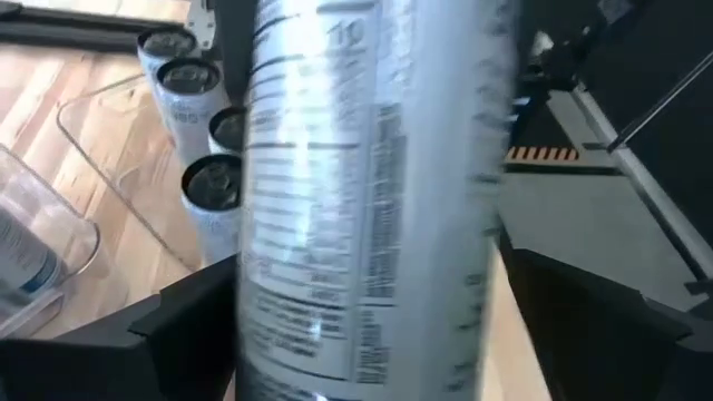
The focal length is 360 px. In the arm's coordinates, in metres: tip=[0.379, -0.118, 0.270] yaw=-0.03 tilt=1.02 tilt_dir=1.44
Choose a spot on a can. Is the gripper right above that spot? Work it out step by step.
Can: at (357, 201)
Spot straight below the gripper: (392, 266)
Offset right in the picture ≈ -0.018 m
Offset up in the picture ≈ -0.016 m (as if seen from straight overhead; perspective puts the point's pixel above the landing spot)
Picture right, in the arm's axes = (cos(yaw), sin(yaw)) = (cos(-0.03), sin(-0.03)) = (1.000, -0.030)
Picture up, in the arm's axes = (-sin(yaw), cos(yaw)) = (0.030, 1.000)
Move = offset right · picture right + offset up · picture up = -0.018 · (1.000, -0.030) + (-0.016) · (0.030, 1.000) = (-0.018, -0.015) m
Target = tip + move = (0.379, -0.118) + (-0.018, -0.015) = (0.361, -0.133) m
Length of the move = √((-0.018)² + (-0.015)²) = 0.023 m
Lined up (within 0.02 m)? 0.023 ≥ 0.02, so no
